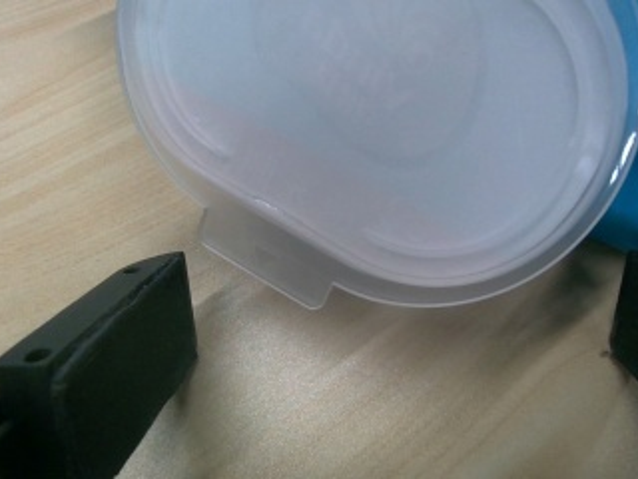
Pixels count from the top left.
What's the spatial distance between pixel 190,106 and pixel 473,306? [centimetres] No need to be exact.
about 7 cm
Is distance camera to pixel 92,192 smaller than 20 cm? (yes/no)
yes
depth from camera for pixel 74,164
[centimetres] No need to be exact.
about 13 cm
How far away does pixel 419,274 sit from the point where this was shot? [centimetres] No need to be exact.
about 7 cm
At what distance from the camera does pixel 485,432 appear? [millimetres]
about 88 mm
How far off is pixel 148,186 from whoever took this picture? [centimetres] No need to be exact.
about 12 cm
